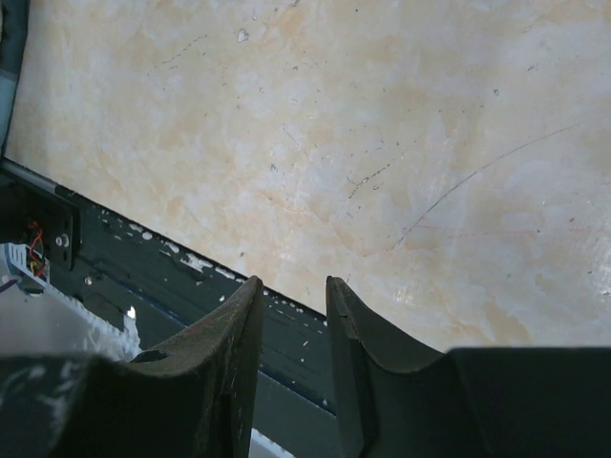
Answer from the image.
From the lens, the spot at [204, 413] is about 5.7 cm away.
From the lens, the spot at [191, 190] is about 29.6 cm away.
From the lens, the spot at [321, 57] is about 22.5 cm away.
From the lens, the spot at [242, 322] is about 9.6 cm away.
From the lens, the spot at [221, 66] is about 26.2 cm away.
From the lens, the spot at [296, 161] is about 24.5 cm away.
